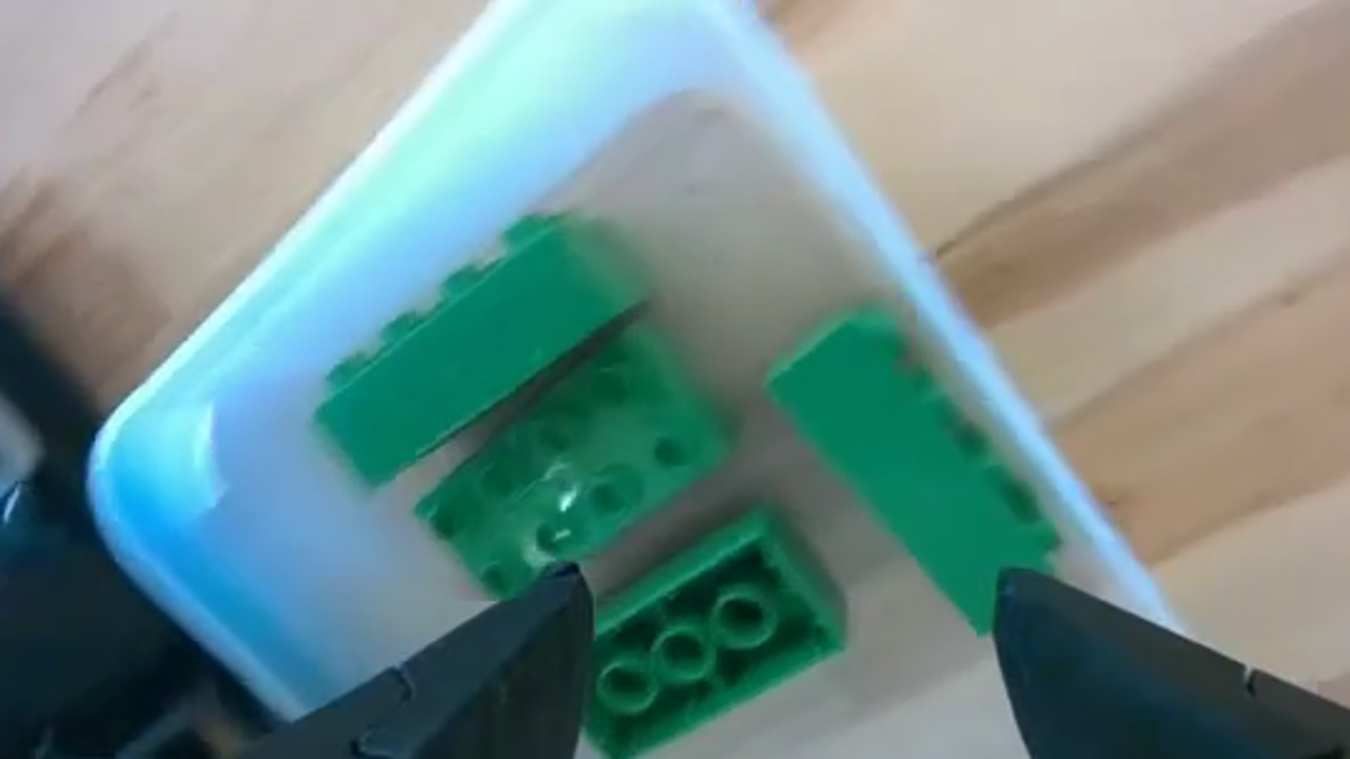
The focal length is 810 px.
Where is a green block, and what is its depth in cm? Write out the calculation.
Location: (725, 622)
Endpoints: (659, 568), (733, 705)
Span in pixels = sqrt((733 - 659)^2 + (705 - 568)^2) = 156 px
Actual span: about 3.4 cm
Distance from the camera = focal length * actual span / span in pixels = 810 * 3.4 / 156 = 17.7 cm
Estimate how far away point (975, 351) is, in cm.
16.7
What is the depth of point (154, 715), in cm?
19.2
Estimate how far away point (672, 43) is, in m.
0.154
